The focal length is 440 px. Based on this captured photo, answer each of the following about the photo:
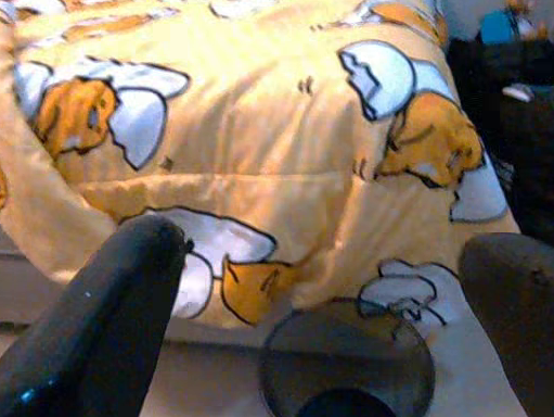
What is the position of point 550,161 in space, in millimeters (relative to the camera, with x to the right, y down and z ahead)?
(605, -104, 948)

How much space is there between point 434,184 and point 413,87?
4.92 inches

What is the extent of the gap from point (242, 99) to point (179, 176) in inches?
5.32

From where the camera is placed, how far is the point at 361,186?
546 mm

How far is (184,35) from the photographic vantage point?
659 millimetres

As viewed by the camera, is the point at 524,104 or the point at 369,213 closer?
the point at 369,213

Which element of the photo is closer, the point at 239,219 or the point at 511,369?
the point at 511,369

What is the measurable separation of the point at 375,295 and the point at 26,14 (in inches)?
34.49

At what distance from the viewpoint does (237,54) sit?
589mm

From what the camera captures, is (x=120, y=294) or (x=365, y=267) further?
(x=365, y=267)

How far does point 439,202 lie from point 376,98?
166 mm

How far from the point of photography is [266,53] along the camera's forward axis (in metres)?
0.58

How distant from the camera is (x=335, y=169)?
21.25 inches

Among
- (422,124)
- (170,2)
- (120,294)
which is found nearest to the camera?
(120,294)

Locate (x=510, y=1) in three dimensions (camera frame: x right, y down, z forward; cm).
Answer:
(69.8, -61.9, 128.7)

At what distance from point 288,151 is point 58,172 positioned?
0.33 meters

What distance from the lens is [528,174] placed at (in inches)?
39.28

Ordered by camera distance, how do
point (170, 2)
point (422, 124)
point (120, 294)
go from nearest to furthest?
point (120, 294)
point (422, 124)
point (170, 2)

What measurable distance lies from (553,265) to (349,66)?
19.50 inches

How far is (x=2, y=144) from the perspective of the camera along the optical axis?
611mm

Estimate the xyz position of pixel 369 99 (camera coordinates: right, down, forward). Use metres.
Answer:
(0.109, -0.129, 0.515)

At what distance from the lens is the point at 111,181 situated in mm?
620

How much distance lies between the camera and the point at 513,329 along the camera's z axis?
85 millimetres
